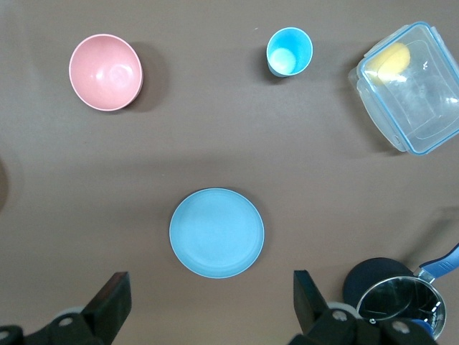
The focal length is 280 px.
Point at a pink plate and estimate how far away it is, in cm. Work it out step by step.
Location: (105, 73)
Edges: (75, 92), (135, 52)
Span in pixels = √((135 − 75)² + (92 − 52)²) = 72 px
Physical span ≈ 13.8 cm
Distance = focal length × physical span ÷ span in pixels = 280 × 13.8 ÷ 72 = 53.7 cm
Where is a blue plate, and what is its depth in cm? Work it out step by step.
Location: (216, 230)
Edges: (169, 233), (263, 233)
Span in pixels = 263 − 169 = 94 px
Physical span ≈ 20.1 cm
Distance = focal length × physical span ÷ span in pixels = 280 × 20.1 ÷ 94 = 59.9 cm
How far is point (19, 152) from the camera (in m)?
0.593
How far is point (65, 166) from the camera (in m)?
0.595
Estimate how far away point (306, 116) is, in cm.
55.7
